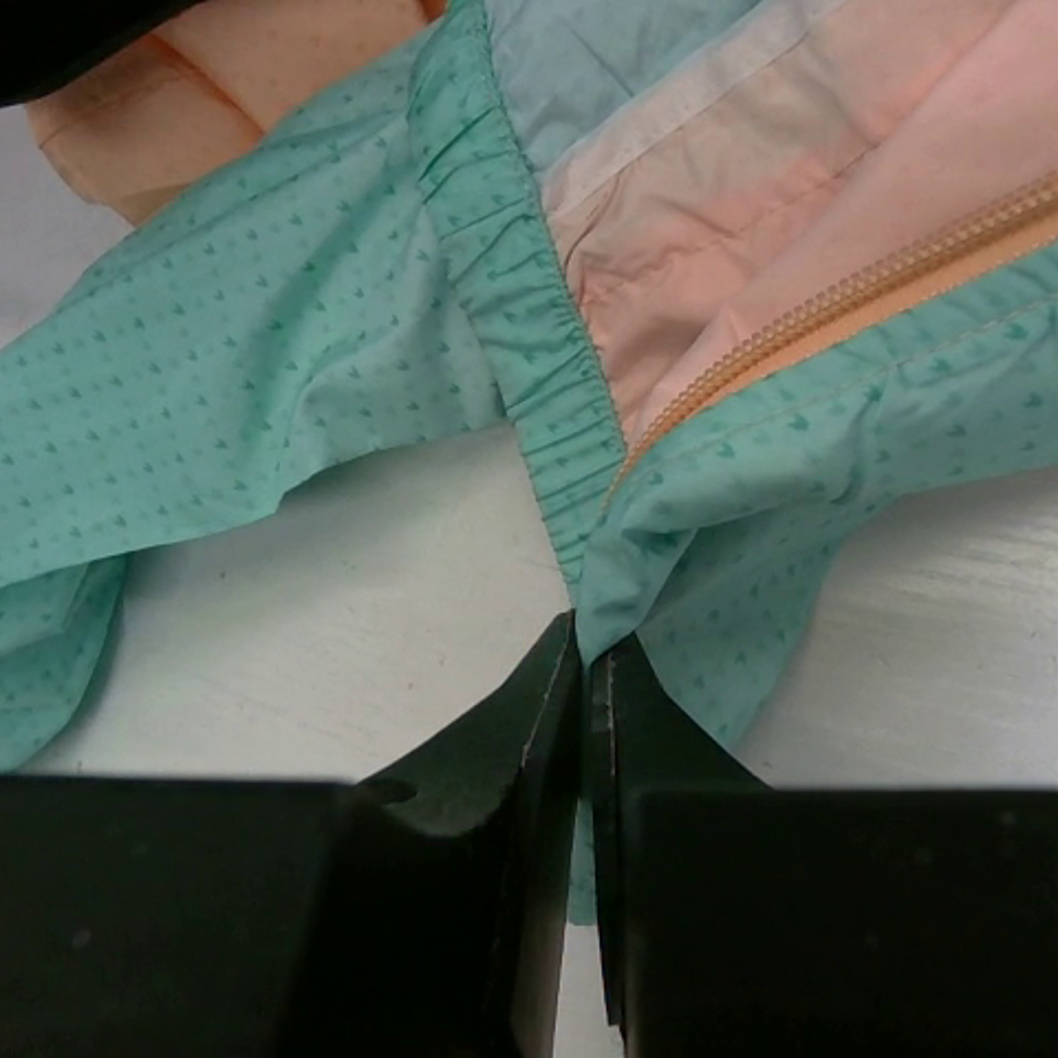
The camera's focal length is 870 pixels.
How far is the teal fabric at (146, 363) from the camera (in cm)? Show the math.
True size ≈ 6.4 cm
Edge pixels: (84, 277), (257, 517)
Apparent size = √((257 - 84)² + (517 - 277)²) = 296 px
Depth = focal length × true size / apparent size = 870 × 6.4 / 296 = 18.8 cm
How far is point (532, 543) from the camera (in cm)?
19.6
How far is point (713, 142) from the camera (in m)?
0.150
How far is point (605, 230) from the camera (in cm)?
15.7
